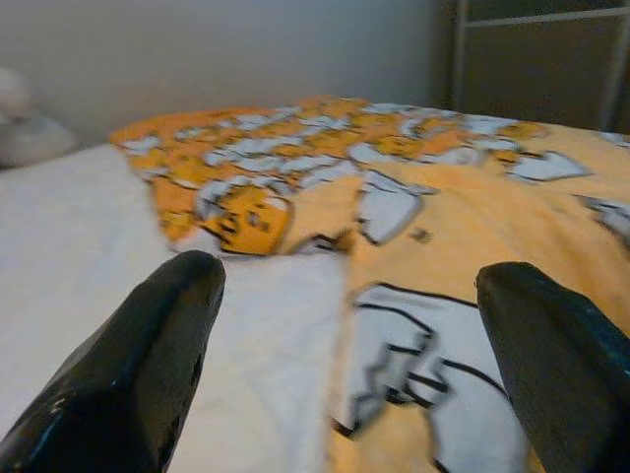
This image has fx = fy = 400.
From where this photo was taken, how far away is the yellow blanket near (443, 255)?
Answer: 420 millimeters
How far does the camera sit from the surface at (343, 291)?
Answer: 429 millimeters
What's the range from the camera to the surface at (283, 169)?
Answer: 766 millimeters
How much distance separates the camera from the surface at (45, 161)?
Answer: 1014 millimeters
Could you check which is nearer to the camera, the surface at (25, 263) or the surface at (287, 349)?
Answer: The surface at (287, 349)
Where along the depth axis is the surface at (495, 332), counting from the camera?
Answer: 96 millimeters
